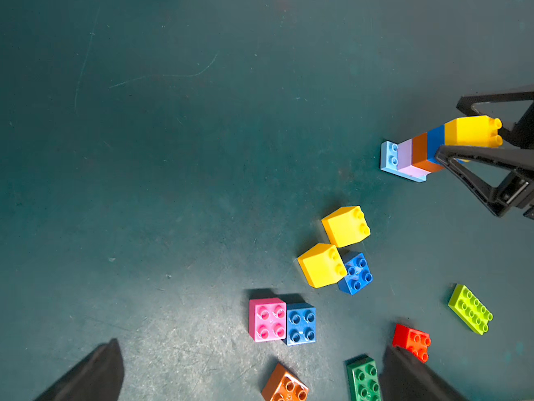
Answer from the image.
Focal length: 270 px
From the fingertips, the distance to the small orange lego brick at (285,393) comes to 196mm.
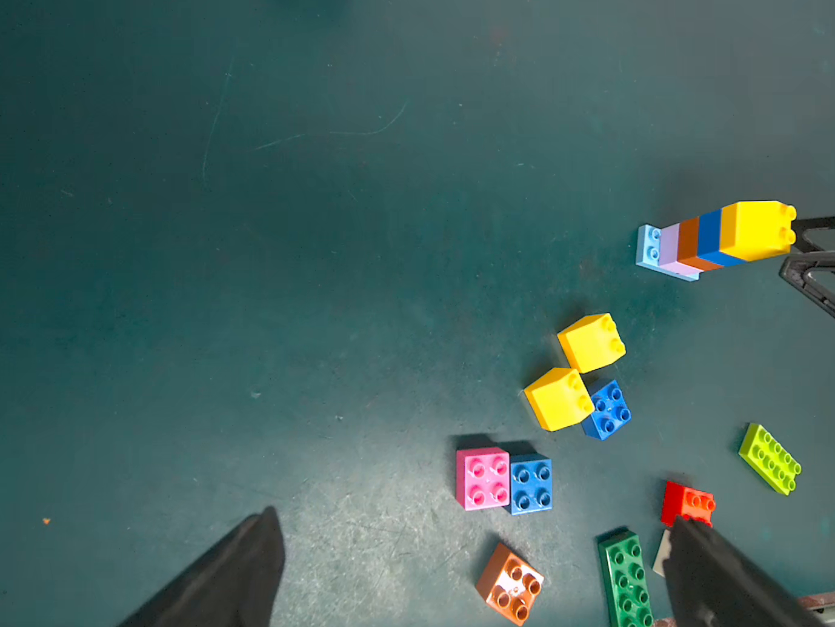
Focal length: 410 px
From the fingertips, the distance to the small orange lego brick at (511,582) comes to 205mm.
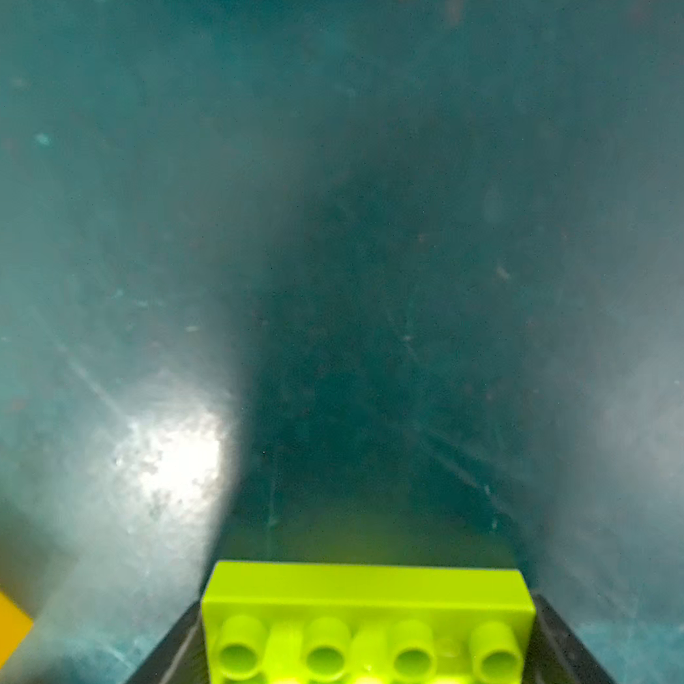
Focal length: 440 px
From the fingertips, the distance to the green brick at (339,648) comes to 19mm.
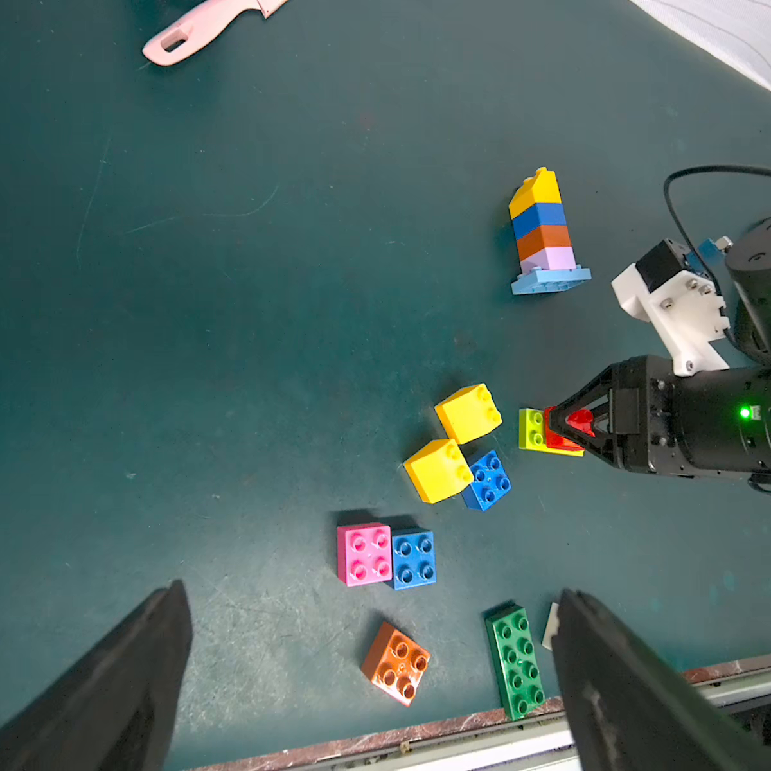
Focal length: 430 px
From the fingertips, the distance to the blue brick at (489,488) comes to 236mm.
